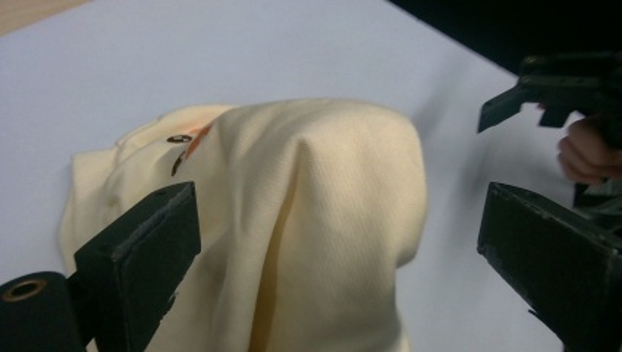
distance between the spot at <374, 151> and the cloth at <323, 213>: 2.3 cm
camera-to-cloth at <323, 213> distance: 8.7 cm
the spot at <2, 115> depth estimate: 22.2 cm
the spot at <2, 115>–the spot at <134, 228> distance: 24.4 cm
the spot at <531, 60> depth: 24.6 cm
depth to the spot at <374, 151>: 9.0 cm
